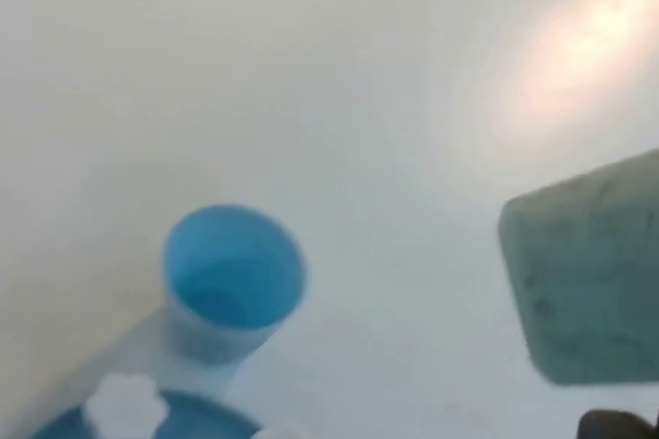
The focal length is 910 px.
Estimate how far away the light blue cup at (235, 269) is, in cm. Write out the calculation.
Physical size ≈ 9.1 cm
Opposite edges: (235, 205), (235, 359)
Size in the image = 359 - 205 = 154 px
Distance = focal length * physical size / size in the image = 910 * 9.1 / 154 = 53.8 cm
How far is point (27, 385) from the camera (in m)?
0.53
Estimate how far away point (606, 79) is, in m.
0.78
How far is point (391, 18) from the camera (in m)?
0.75
